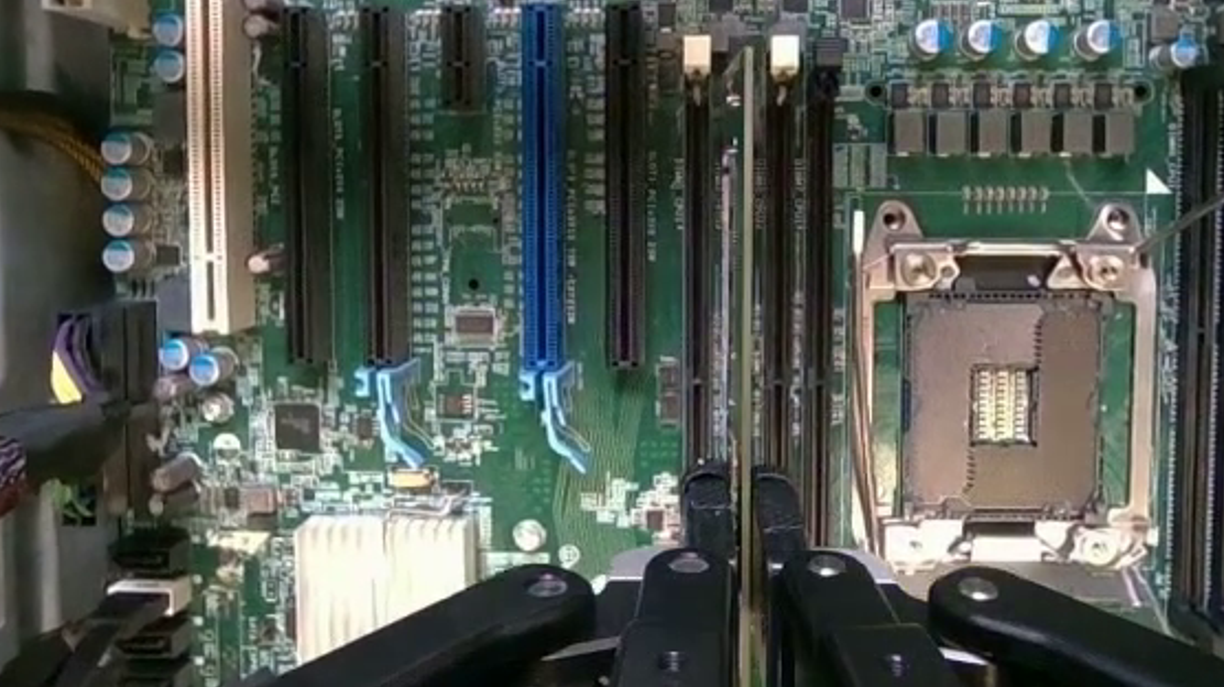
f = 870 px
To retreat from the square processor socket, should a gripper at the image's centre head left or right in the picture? Left
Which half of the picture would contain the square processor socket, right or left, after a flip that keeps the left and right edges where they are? Right
